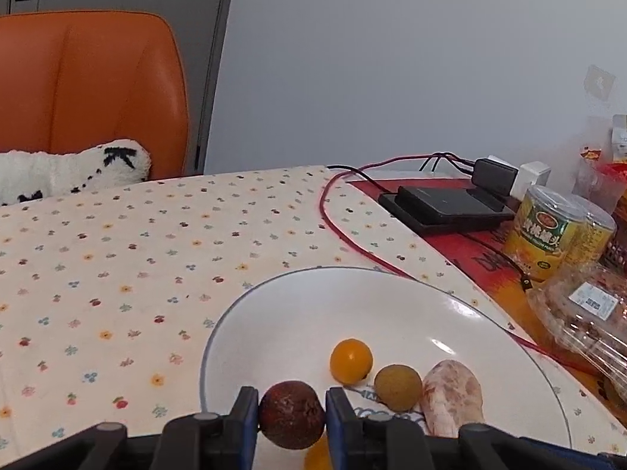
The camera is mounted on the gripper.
Query: Which way must the green-brown fruit located at (x=397, y=385) move to reach the white plate located at (x=281, y=331), left or right?
Result: Left.
Query: Is the small orange fruit located at (x=351, y=361) narrow enough to fit between the fingers when they open to 10 millimeters?
Result: No.
Query: Hey, how would you shift the white plate located at (x=281, y=331) so it ends up where the small orange fruit located at (x=351, y=361) is? Use the camera's left/right, up/down and forward/back.
Result: Right: 39 millimeters, down: 16 millimeters, back: 11 millimeters.
